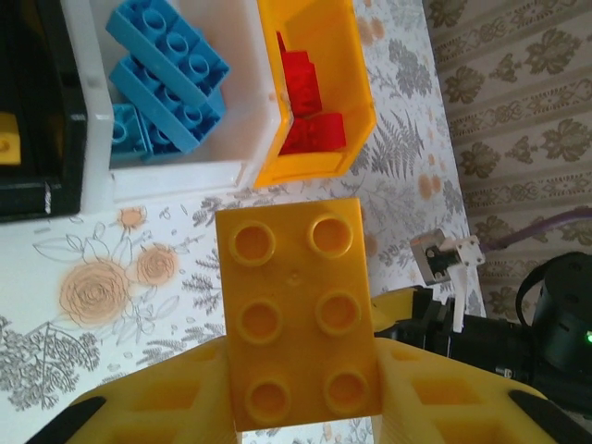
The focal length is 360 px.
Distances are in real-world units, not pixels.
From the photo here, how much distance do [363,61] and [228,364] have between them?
1.041ft

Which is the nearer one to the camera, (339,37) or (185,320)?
(185,320)

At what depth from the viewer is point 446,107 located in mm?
688

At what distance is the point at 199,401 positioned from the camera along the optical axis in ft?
0.205

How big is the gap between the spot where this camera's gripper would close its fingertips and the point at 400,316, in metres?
0.294

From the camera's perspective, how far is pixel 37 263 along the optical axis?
20.8cm

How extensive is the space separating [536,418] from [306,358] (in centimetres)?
4.1

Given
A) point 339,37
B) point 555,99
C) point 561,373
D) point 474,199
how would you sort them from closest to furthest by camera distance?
point 561,373 < point 339,37 < point 555,99 < point 474,199

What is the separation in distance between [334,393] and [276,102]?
0.675 ft

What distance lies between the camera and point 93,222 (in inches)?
9.11

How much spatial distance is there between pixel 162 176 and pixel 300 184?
167mm

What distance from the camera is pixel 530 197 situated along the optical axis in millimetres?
620

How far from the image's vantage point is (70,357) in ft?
0.703

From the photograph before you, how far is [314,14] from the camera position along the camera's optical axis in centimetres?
33.4

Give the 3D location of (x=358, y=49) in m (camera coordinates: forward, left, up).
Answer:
(0.326, -0.054, 0.158)

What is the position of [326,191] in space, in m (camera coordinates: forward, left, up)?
(0.392, -0.030, 0.033)

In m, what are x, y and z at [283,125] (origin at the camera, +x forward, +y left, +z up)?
(0.249, 0.011, 0.067)

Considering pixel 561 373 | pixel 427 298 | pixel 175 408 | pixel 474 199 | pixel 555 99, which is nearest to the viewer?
pixel 175 408

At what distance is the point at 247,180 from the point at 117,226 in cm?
9.5

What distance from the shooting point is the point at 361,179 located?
43.9 cm

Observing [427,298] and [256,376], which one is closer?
[256,376]

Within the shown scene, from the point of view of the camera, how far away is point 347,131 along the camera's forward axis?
344mm

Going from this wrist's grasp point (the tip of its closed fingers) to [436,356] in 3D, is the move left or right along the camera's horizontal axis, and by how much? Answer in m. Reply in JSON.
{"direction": "right", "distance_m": 0.028}

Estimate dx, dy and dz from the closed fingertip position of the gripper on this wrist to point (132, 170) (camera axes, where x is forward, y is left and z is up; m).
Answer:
(0.113, 0.098, 0.064)

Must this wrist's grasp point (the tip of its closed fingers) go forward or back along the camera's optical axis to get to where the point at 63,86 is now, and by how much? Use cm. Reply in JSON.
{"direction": "forward", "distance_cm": 6.4}

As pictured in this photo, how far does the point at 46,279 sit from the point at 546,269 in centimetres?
31.9

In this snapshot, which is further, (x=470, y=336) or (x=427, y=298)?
(x=427, y=298)
